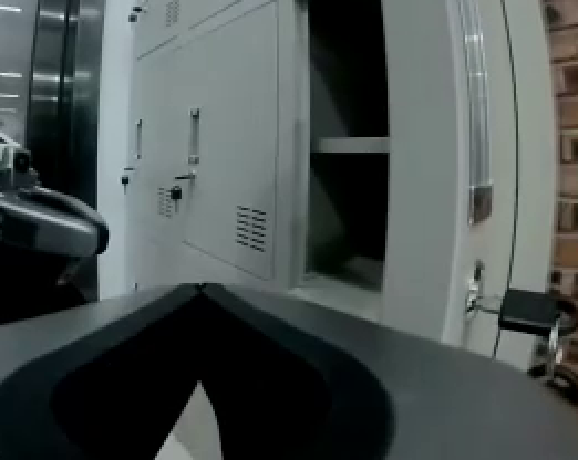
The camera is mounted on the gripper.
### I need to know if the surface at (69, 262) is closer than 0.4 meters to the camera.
yep

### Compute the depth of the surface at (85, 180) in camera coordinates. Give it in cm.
79.2 centimeters

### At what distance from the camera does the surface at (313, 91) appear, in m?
0.448 meters

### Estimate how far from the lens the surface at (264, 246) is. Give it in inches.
20.0 inches

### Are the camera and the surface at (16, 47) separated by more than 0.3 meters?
yep

